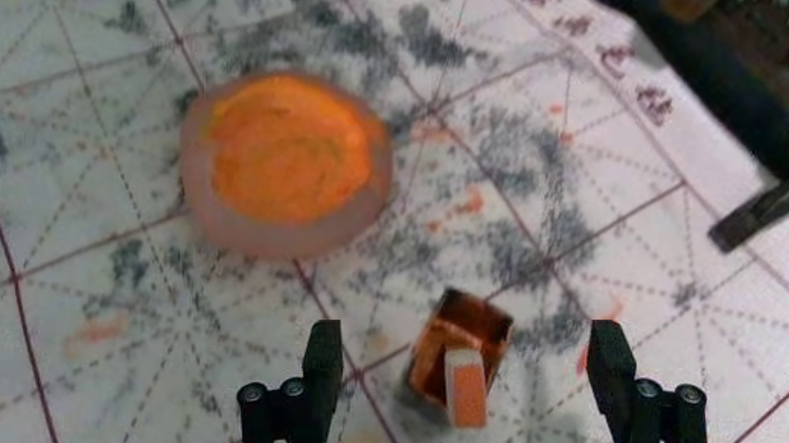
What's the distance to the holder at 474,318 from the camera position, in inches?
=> 8.2 inches
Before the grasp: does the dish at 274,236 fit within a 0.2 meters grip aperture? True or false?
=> true
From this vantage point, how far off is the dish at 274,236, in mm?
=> 249 millimeters
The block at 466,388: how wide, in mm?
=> 11 millimeters
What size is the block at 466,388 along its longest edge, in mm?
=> 22 millimeters
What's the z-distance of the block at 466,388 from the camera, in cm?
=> 16.6 centimeters
